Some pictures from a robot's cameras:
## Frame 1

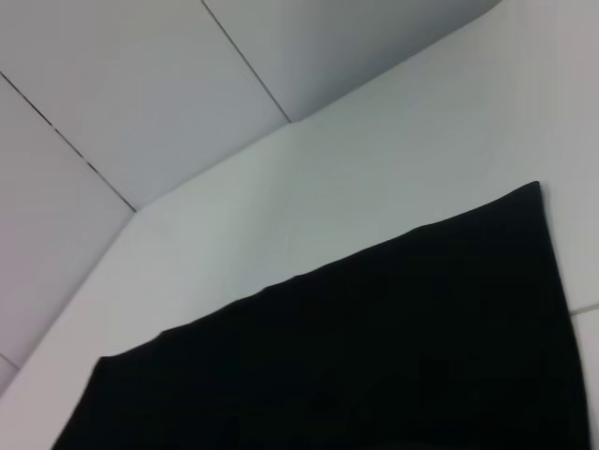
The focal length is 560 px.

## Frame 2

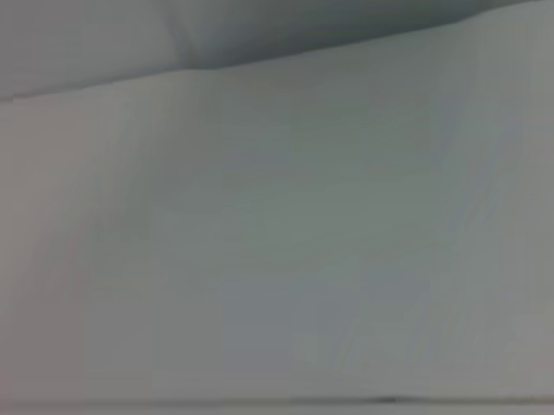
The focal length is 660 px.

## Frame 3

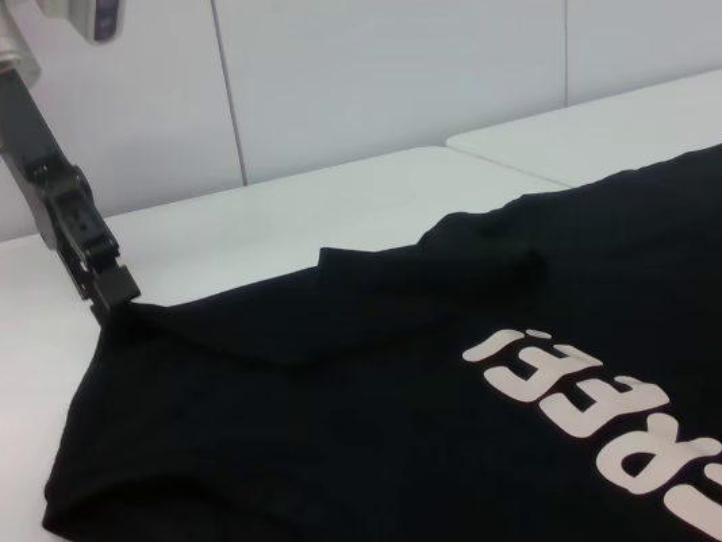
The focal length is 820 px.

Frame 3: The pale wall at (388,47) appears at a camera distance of 80.5 cm.
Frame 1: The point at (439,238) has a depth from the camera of 45.8 cm.
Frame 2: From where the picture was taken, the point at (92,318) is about 45.8 cm away.
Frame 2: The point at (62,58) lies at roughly 92.0 cm from the camera.
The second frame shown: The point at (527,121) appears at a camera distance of 53.0 cm.
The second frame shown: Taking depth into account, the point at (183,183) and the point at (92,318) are 18.3 cm apart.
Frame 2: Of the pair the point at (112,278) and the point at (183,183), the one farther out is the point at (183,183).
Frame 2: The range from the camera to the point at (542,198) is 43.3 cm.
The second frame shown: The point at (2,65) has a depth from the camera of 94.3 cm.
